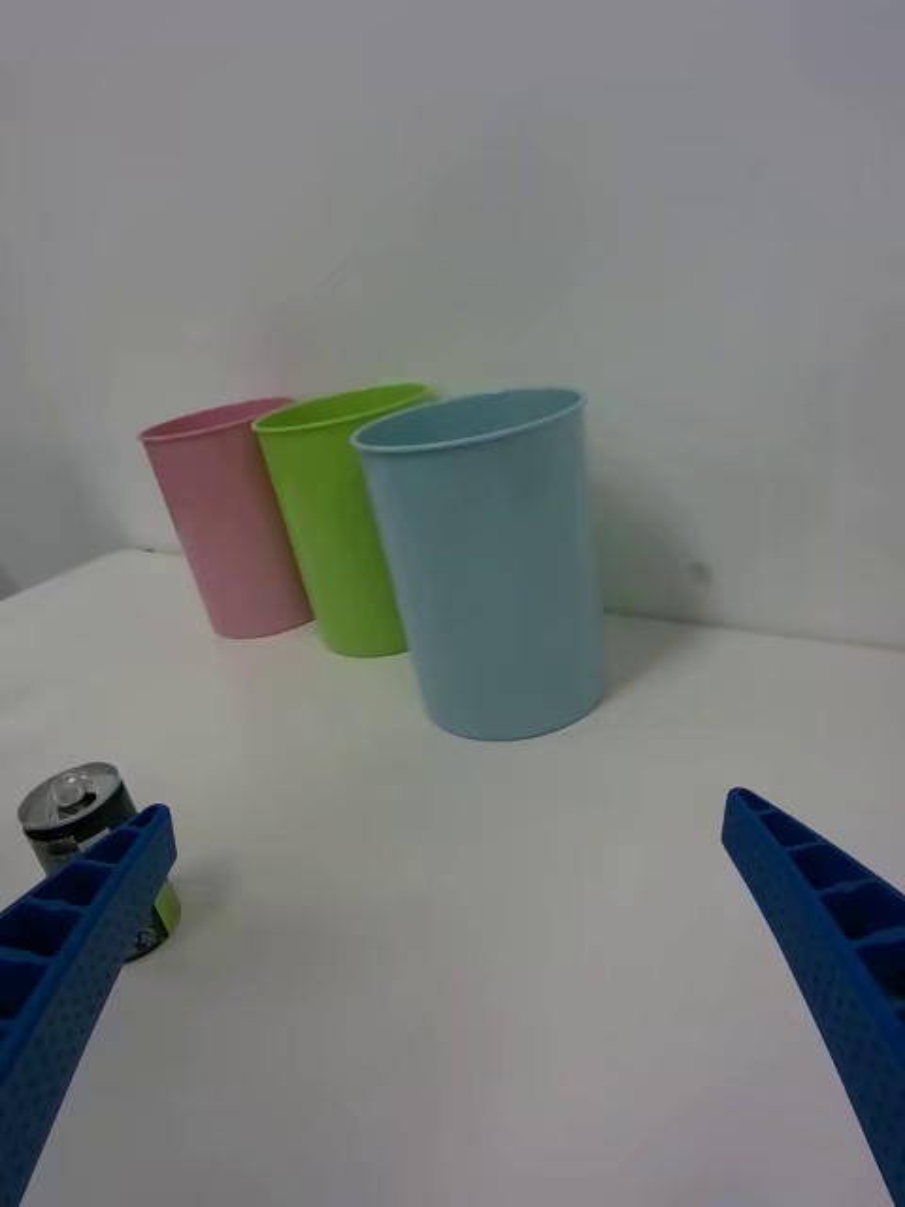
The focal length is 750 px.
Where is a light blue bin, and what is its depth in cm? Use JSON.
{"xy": [485, 561], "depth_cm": 47.6}
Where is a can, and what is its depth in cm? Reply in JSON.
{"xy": [76, 806], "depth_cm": 38.4}
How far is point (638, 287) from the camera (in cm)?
55.0
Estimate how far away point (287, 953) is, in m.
0.397
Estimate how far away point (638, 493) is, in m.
0.626
